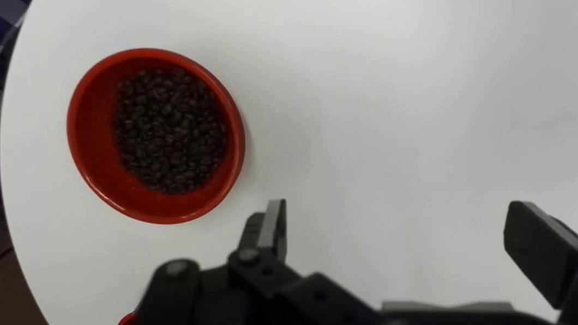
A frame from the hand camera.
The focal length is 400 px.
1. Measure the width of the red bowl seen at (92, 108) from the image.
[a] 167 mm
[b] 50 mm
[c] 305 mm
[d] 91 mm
[a] 167 mm
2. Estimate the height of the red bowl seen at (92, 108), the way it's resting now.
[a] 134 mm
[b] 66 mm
[b] 66 mm
